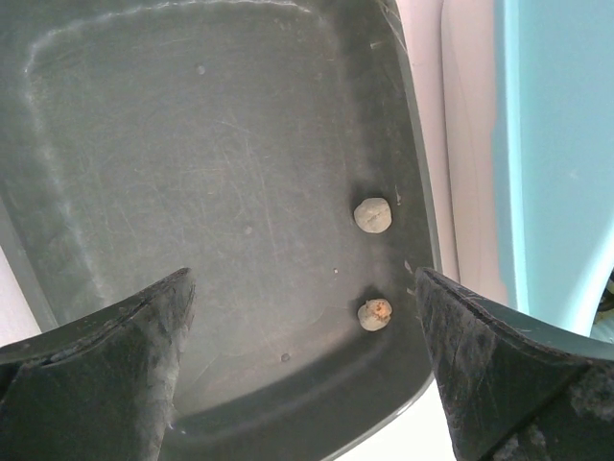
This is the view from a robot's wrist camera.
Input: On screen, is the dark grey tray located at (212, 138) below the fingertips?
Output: No
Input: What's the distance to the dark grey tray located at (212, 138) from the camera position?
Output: Roughly 268 mm
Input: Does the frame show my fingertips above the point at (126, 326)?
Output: Yes
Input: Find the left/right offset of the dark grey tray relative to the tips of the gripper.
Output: 67 mm to the left
